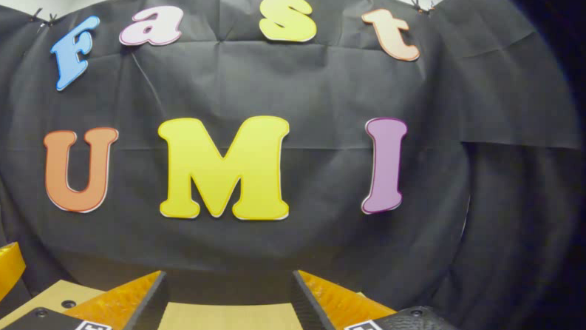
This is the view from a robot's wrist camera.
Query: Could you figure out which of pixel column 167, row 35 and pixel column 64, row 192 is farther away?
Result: Pixel column 167, row 35.
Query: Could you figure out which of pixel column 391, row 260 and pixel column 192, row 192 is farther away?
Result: Pixel column 391, row 260.
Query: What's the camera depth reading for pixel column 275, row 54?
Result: 66.6 centimeters.
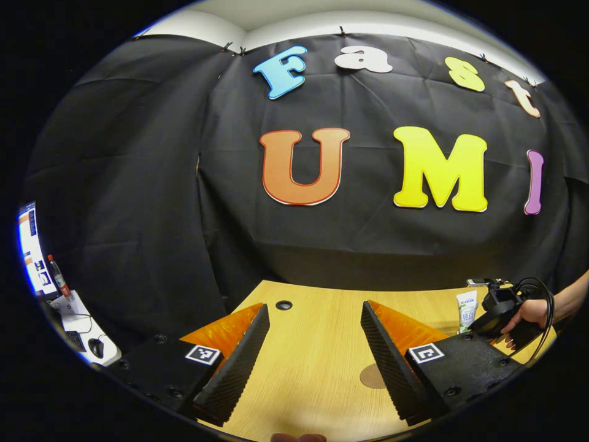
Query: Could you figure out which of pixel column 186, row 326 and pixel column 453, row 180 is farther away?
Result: Pixel column 186, row 326.
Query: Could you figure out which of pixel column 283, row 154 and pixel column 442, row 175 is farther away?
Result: Pixel column 283, row 154.
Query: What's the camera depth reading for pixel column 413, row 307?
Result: 47.6 centimeters.
